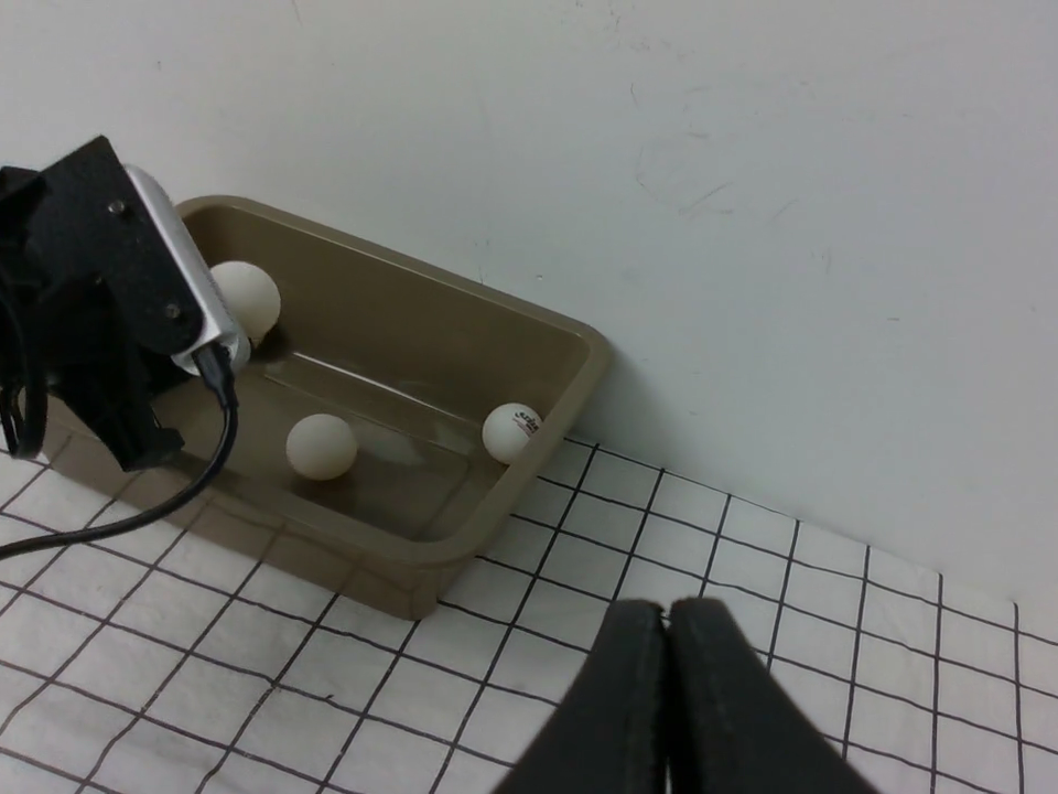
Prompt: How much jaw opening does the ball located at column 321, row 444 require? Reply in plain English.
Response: 1.6 inches wide.

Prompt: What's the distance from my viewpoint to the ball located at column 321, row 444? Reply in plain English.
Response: Roughly 23.5 inches from the viewpoint.

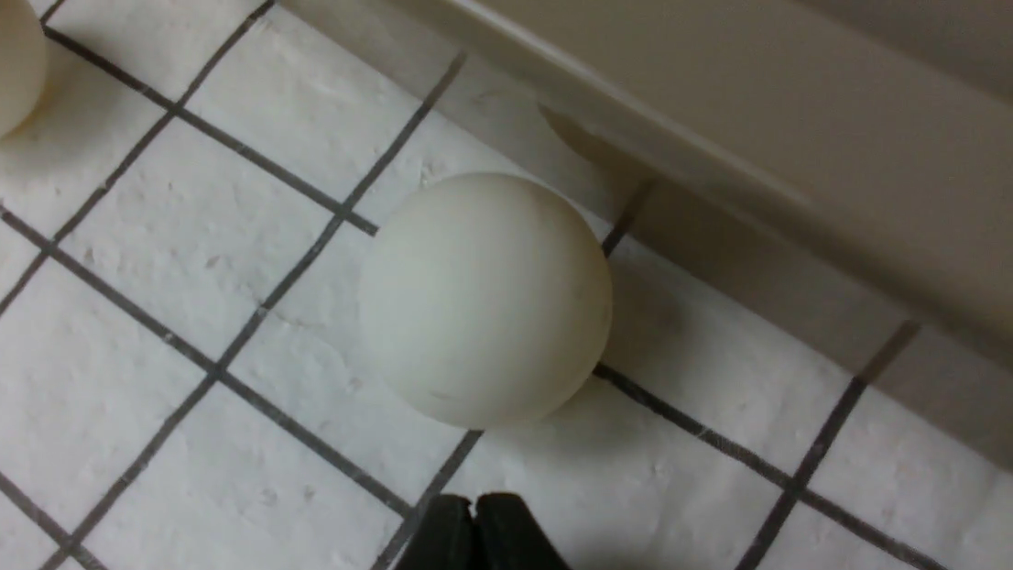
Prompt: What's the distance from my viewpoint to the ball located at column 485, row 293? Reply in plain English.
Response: Roughly 4.9 inches from the viewpoint.

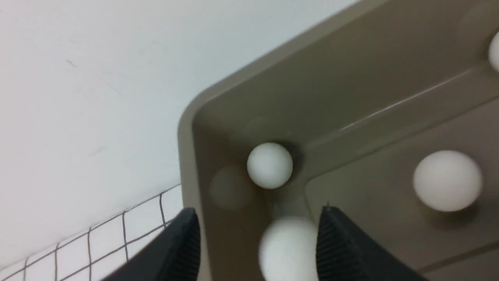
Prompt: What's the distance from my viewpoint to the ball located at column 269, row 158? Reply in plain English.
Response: Roughly 10.7 inches from the viewpoint.

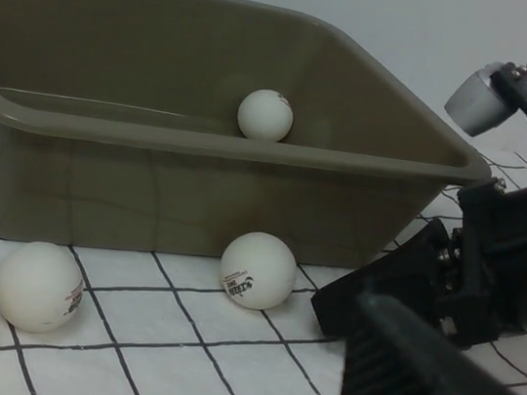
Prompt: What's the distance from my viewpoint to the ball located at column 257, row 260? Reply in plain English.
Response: Roughly 17.7 inches from the viewpoint.

